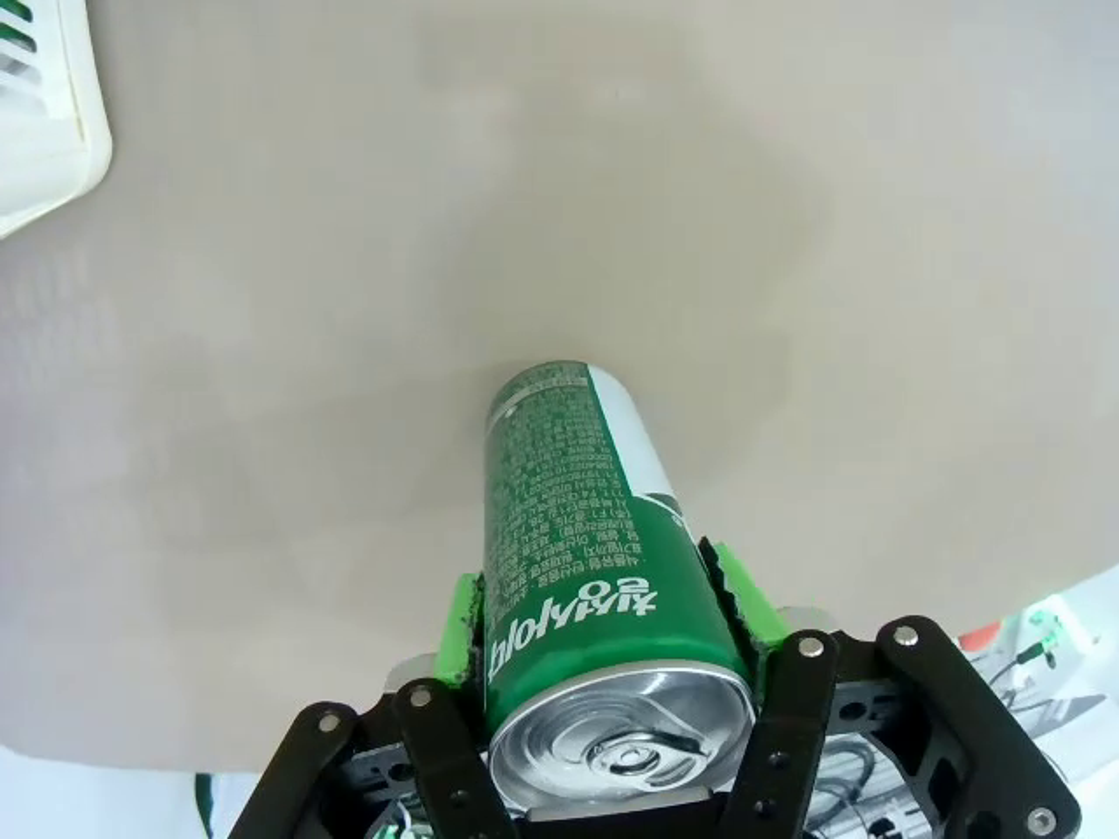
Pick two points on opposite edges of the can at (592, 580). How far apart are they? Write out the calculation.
Actual span ~ 4.3 cm
Edges: (486, 592), (704, 568)
Span in pixels = sqrt((704 - 486)**2 + (592 - 568)**2) = 219 px
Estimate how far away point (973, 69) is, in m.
0.165
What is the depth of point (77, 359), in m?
0.193
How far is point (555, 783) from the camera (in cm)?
10.3
